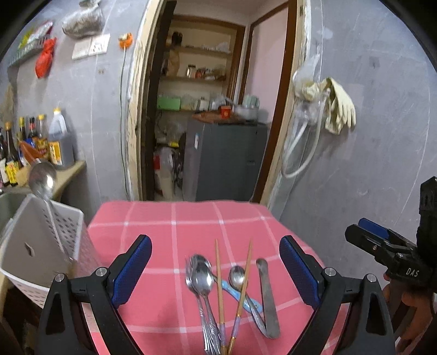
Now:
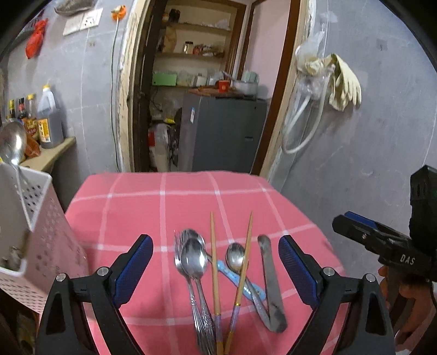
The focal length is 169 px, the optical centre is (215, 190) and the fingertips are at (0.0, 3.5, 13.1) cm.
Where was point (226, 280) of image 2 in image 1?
[229, 296]
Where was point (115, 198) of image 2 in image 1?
[131, 226]
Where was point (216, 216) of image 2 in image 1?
[220, 243]
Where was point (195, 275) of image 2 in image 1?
[204, 293]
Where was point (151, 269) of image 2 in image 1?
[166, 287]
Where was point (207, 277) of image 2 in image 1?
[213, 293]
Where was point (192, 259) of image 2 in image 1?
[201, 280]
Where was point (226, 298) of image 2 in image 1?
[229, 310]
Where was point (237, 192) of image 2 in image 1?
[239, 221]
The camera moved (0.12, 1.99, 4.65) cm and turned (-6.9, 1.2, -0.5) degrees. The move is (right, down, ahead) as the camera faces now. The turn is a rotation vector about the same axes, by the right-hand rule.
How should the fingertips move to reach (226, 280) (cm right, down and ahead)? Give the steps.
Match in image 1: (229, 296)
Lens distortion: too large to triangulate
Depth ≈ 20.0 cm
Right of the camera ≈ 1.4 cm
Down from the camera ≈ 11.9 cm
From the fingertips = (right, down, depth) - fingertips = (1.4, 11.9, 20.0) - (0.0, 3.5, 13.1) = (1.4, 8.4, 6.9) cm
Between the fingers? no
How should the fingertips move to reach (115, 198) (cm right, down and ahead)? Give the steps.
Match in image 1: (131, 226)
Lens distortion: too large to triangulate
Depth ≈ 26.2 cm
Right of the camera ≈ -18.0 cm
Down from the camera ≈ 1.5 cm
From the fingertips = (right, down, depth) - fingertips = (-18.0, 1.5, 26.2) - (0.0, 3.5, 13.1) = (-18.0, -2.0, 13.1) cm
Between the fingers? no
